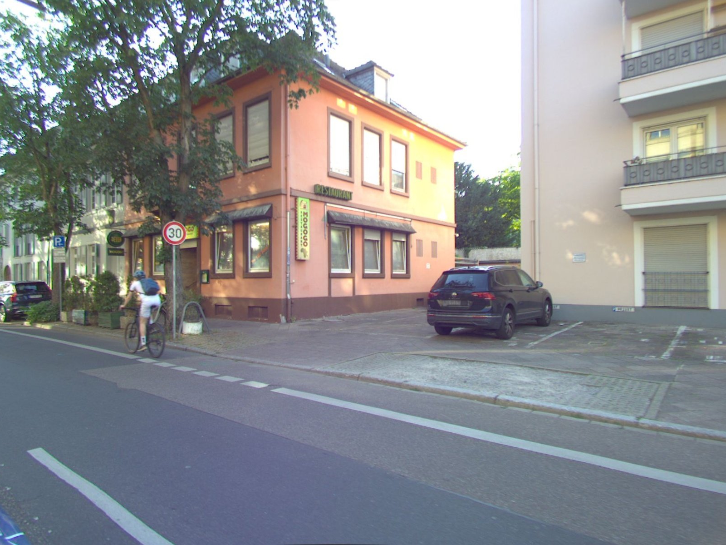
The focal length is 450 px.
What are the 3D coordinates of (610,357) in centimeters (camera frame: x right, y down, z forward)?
(434, 144, 823)

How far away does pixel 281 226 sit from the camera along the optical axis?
47.4 ft

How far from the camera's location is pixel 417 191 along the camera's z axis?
69.9 ft

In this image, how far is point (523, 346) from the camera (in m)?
9.49

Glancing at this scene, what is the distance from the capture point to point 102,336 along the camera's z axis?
13226mm

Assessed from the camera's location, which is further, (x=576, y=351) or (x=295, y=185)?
(x=295, y=185)

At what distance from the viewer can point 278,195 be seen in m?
14.5

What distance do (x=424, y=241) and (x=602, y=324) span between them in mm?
10068

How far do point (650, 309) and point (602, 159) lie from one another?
4.21 meters

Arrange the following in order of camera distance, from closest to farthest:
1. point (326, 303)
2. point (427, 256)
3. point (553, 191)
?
point (553, 191)
point (326, 303)
point (427, 256)

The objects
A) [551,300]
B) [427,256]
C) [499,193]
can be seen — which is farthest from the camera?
[499,193]

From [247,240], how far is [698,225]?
13.0 meters

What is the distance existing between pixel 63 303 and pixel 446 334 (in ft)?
46.0

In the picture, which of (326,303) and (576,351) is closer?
(576,351)

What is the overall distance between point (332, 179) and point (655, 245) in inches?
396

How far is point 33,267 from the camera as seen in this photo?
29789 mm

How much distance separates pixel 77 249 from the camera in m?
24.9

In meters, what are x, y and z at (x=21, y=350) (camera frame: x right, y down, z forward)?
(-7.82, 1.74, 9.93)

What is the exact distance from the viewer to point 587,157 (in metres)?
13.5

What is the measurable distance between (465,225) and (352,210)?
2137 centimetres

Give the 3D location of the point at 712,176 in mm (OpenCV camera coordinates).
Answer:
(7917, -2123, 10781)

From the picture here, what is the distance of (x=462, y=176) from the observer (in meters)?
39.3

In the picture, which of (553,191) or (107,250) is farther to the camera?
(107,250)
